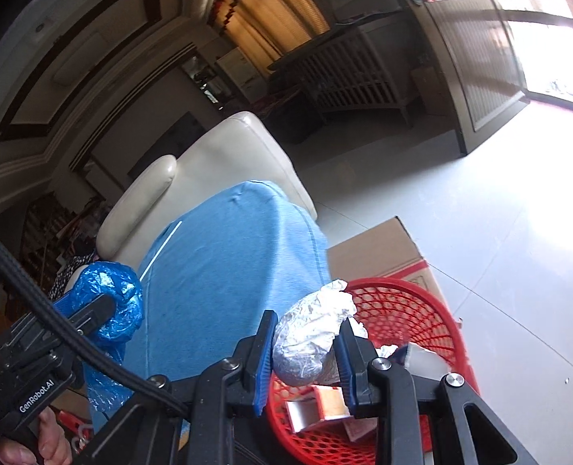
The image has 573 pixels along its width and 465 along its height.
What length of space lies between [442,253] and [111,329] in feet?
3.34

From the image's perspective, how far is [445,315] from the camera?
0.20m

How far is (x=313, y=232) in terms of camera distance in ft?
1.56

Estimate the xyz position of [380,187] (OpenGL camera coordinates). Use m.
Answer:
(0.538, 0.268, -1.340)

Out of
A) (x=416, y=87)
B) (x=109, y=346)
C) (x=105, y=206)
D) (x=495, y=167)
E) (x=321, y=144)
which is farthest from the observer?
(x=105, y=206)

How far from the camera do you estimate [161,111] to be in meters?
3.93

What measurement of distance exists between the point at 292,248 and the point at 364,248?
18.0cm

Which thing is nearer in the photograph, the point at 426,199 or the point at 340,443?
the point at 340,443

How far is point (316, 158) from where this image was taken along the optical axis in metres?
2.12

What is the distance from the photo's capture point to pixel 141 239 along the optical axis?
36.35 inches

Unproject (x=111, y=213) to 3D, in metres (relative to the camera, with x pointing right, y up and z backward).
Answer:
(-0.753, 0.095, -0.863)

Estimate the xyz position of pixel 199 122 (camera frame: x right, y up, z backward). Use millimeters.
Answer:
(-1706, 2167, -4282)

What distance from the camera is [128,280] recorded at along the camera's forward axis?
16.4 cm

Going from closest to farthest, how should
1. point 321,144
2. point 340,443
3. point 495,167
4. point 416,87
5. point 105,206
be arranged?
point 340,443, point 495,167, point 416,87, point 321,144, point 105,206

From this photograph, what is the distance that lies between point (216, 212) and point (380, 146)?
1.40 metres

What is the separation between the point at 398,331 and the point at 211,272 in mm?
354

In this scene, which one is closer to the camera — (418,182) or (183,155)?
(183,155)

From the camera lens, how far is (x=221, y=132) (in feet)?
2.98

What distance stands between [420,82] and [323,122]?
1.37 meters

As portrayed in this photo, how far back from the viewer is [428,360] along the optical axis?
0.19 m

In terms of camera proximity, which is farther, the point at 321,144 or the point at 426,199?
the point at 321,144

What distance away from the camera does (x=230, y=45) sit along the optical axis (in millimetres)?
3753
